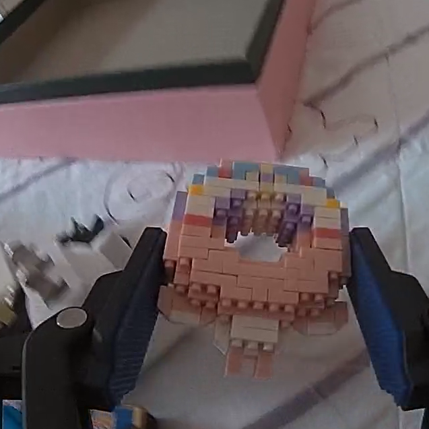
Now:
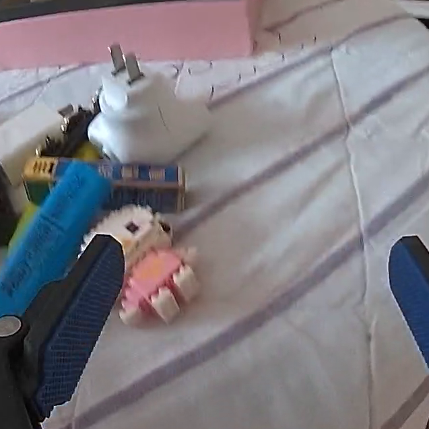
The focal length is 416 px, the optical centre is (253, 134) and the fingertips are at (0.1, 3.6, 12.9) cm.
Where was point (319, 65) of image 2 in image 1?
[382, 185]
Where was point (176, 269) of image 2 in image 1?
out of view
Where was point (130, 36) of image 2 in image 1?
[115, 131]
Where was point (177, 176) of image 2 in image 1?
[133, 419]
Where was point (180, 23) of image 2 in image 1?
[173, 118]
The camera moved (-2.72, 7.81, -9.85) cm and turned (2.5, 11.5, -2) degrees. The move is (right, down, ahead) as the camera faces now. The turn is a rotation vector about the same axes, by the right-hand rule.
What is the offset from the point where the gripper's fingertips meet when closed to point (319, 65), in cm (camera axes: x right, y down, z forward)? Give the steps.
Same point in image 1: (382, 185)
Lens distortion: small
Corrected for the turn = (382, 185) rotated by (-2.5, -11.5, 2) degrees = (293, 204)
Disparity in y = 204 - 65 = 139 px
Pixels from centre = 204 - 134 = 70 px
Depth = (focal length × move down - pixels from centre × move ahead) / disparity = (416 × 7.81 - 70 × (-9.85)) / 139 = (3248.96 - (-689.5)) / 139 = 3938.46 / 139 = 28.3 cm
Right of the camera = (x - centre x) × depth / focal length = (319 - 253) × 28.3 / 416 = 4.5 cm
Down from the camera = (y - centre y) × depth / focal length = (65 - 134) × 28.3 / 416 = -4.7 cm
From the fingertips = (right, down, depth) - fingertips = (4.5, -4.7, 28.3) - (0.1, 3.6, 12.9) = (4.4, -8.3, 15.4) cm
Would the fingertips close on that exact spot? no
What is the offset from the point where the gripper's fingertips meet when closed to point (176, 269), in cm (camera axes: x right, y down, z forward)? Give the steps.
Same point in image 1: out of view, so can't triangulate
Depth by eye ≈ 14.9 cm
Right of the camera ≈ -2.9 cm
Down from the camera ≈ 5.1 cm
From the fingertips = (right, down, depth) - fingertips = (-2.9, 5.1, 14.9) - (0.1, 3.6, 12.9) = (-3.0, 1.5, 2.0) cm
Would the fingertips close on that exact spot? no
